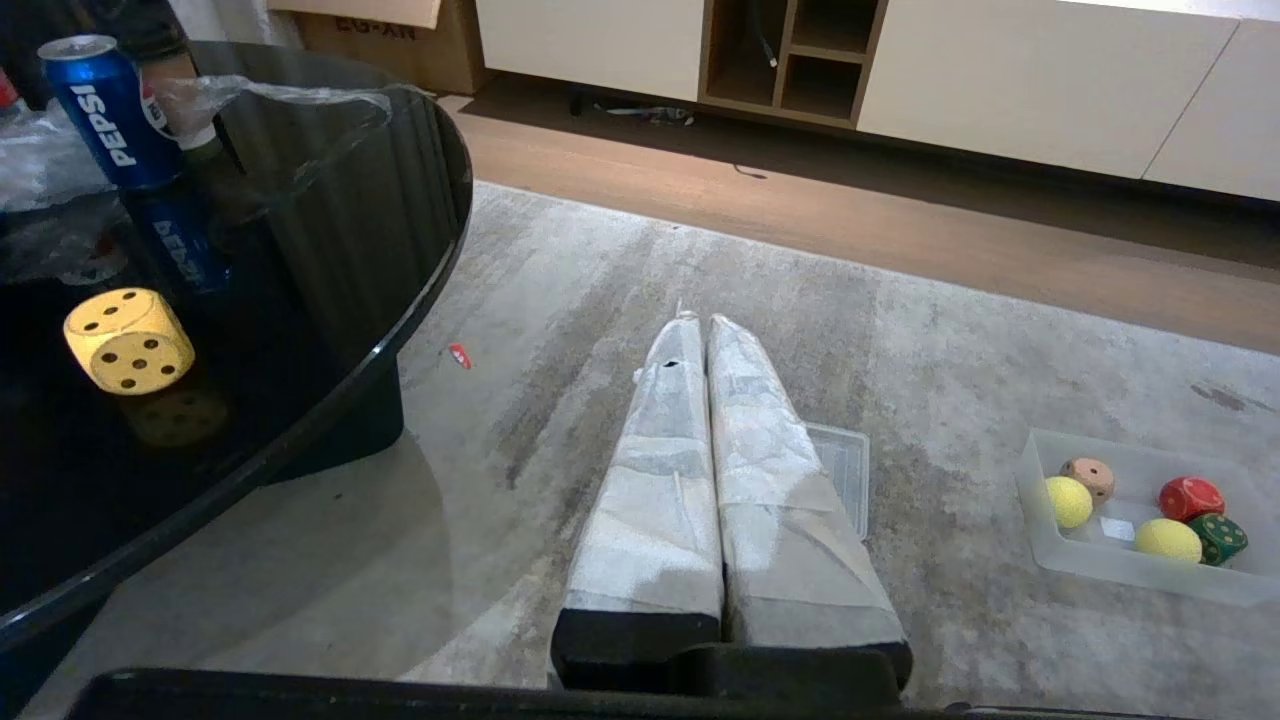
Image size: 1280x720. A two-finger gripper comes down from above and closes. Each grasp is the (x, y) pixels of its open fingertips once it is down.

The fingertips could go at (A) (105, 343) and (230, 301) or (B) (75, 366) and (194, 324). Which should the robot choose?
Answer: B

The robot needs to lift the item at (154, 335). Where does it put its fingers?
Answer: [[68, 370], [203, 327]]

